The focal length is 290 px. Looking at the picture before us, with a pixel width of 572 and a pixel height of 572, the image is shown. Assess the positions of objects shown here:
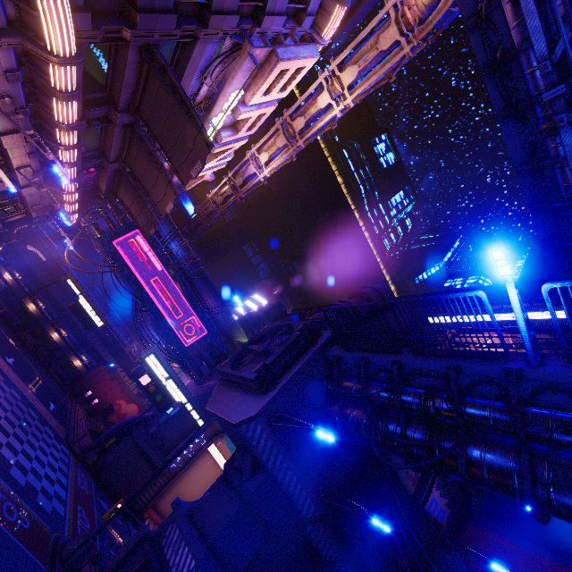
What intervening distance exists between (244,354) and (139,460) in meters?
18.4

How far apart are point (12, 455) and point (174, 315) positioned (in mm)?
16196

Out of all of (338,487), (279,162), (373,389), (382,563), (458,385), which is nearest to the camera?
(458,385)

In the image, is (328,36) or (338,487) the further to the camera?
(328,36)

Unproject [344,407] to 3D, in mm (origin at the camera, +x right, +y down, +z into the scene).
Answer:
(2615, 5409, 12773)

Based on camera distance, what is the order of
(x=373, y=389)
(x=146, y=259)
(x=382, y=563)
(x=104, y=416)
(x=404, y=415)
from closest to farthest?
1. (x=404, y=415)
2. (x=373, y=389)
3. (x=382, y=563)
4. (x=146, y=259)
5. (x=104, y=416)

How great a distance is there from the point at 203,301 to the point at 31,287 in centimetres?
2958

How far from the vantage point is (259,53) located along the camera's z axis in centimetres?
1345

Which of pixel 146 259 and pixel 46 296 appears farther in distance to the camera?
pixel 46 296

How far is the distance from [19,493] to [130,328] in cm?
4666

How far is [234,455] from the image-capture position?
13.5 meters

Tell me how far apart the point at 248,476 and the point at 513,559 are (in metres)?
20.7

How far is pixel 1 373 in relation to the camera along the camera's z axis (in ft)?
69.5

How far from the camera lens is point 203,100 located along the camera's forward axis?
15.4m

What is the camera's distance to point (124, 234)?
27.5m

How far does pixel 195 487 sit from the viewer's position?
28.9 metres

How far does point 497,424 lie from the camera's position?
312 inches

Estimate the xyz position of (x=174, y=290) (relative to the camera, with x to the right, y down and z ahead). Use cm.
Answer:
(-1135, 50, 2917)

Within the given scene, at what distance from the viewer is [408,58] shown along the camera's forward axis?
15.0 meters

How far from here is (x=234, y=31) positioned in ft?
40.7

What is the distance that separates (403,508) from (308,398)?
10083 millimetres

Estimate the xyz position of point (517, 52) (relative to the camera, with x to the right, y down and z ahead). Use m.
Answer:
(6.75, -6.80, 8.32)

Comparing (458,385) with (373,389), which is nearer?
(458,385)
